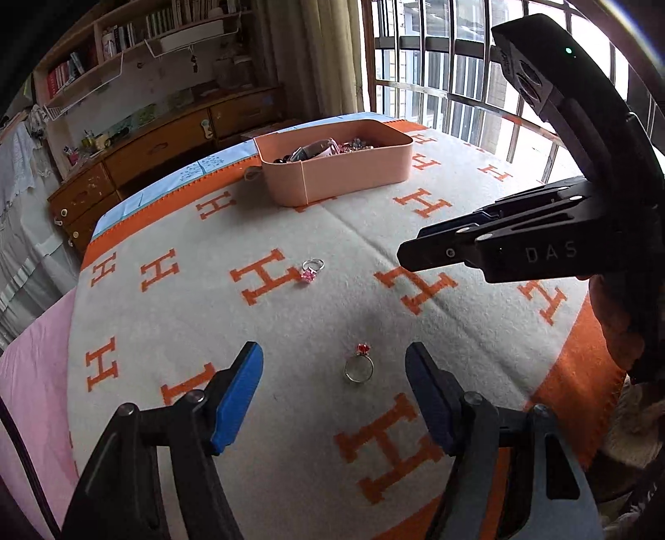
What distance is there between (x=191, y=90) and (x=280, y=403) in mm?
1622

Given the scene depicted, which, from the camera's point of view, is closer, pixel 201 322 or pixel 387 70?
pixel 201 322

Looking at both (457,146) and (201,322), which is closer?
(201,322)

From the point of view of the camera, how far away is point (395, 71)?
2.127 ft

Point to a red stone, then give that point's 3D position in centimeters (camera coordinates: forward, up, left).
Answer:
(360, 366), at (14.0, -4.8, -1.7)

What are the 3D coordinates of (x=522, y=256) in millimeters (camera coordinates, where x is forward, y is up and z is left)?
(69, 8, -65)

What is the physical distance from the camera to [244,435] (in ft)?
0.382

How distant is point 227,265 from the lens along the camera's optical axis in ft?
0.664

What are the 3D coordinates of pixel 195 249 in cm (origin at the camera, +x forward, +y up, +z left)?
(22.2, 3.2, 13.1)

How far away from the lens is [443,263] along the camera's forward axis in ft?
0.423

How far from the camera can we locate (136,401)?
4.93 inches

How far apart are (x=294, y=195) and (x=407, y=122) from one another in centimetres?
38.2

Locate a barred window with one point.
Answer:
(457, 62)

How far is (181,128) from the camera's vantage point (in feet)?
2.464

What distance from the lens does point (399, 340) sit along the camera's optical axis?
14.8 cm

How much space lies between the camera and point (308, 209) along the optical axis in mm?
243

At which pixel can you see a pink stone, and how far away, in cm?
[312, 268], 19.2 cm

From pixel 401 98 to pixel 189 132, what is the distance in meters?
0.831

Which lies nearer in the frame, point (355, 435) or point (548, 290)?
point (355, 435)

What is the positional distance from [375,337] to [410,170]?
0.768 ft
